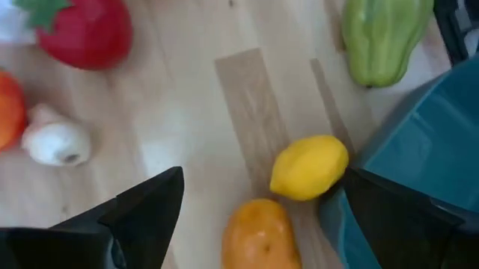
> Reading the photo row by row from the bottom, which of the smooth yellow toy lemon at (308,166) or the small rounded orange toy fruit at (257,233) would you reach first?
the small rounded orange toy fruit
> Reading the image from its top edge downward, does the small rounded orange toy fruit at (257,233) come after the smooth yellow toy lemon at (308,166)?
yes
